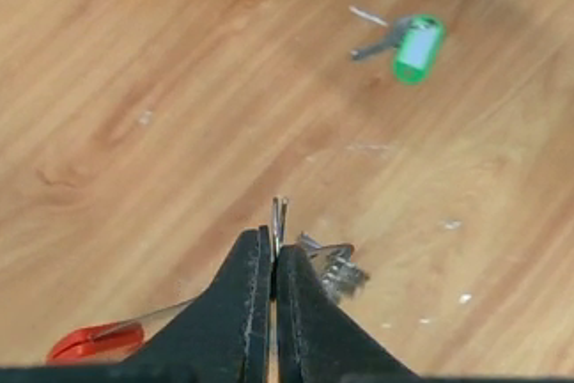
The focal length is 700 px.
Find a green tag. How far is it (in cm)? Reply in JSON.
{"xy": [417, 52], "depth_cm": 43.3}
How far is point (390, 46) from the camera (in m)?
0.439
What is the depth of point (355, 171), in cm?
41.4
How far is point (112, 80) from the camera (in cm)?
43.9
